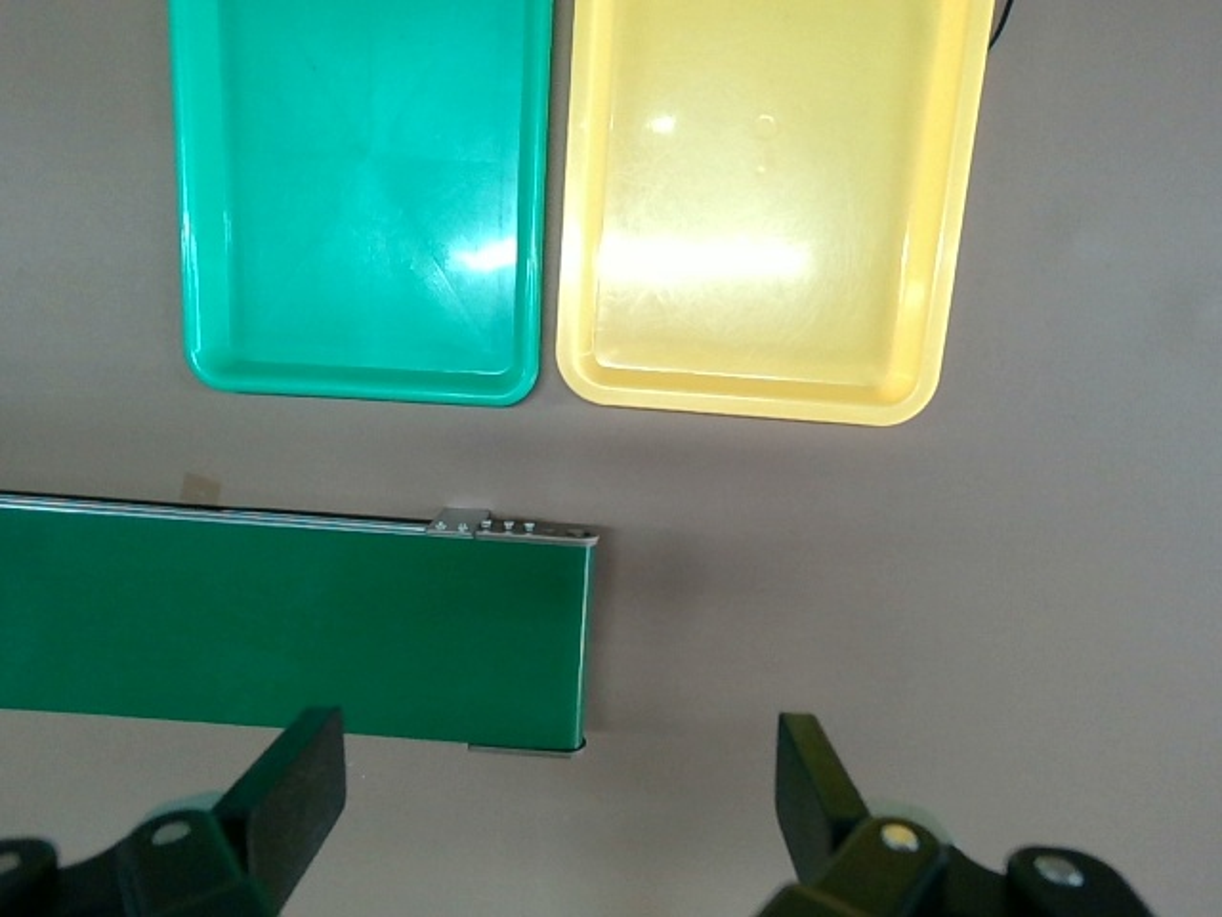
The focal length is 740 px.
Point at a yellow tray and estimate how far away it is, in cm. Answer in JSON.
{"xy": [770, 153], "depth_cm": 50.8}
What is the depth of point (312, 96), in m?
0.51
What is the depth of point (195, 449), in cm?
55.8
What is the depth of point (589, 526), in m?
0.56
